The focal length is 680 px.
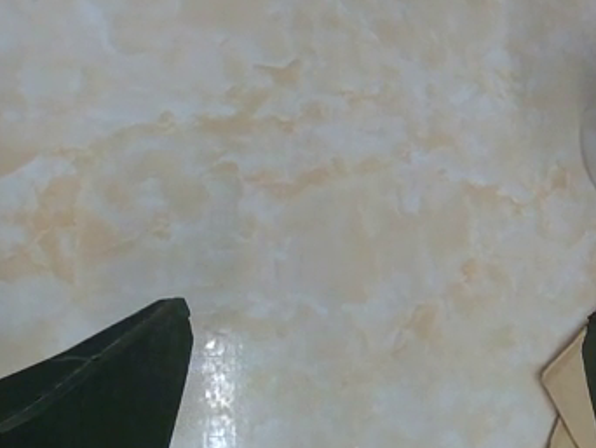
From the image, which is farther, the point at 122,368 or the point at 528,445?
the point at 528,445

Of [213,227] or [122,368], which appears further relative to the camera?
[213,227]

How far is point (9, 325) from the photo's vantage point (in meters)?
0.276

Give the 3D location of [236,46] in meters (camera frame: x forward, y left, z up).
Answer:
(0.345, 0.030, 0.088)

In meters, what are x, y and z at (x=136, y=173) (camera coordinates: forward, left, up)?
(0.310, 0.070, 0.022)

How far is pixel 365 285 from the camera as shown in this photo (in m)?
0.358

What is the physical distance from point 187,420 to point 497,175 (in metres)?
0.241

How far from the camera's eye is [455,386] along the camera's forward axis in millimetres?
376

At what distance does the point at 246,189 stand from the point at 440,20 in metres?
0.179

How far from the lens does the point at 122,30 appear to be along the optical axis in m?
0.318

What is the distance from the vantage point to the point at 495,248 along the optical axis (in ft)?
1.344

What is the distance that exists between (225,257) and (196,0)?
0.411 ft

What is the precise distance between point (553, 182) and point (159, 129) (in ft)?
0.878

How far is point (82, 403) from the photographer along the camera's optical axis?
103 millimetres

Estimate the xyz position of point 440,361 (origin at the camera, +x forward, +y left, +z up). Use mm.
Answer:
(374, -80, -77)

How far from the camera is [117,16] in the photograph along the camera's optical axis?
318 mm

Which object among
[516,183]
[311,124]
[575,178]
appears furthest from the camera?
[575,178]

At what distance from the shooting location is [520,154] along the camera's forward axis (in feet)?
1.426

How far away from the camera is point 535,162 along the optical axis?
440mm

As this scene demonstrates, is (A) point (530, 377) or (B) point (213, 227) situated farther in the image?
(A) point (530, 377)

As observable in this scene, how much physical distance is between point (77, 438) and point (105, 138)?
22.2 centimetres

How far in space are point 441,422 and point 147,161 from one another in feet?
0.682

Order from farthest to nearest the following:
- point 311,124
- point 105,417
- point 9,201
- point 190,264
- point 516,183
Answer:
point 516,183
point 311,124
point 190,264
point 9,201
point 105,417
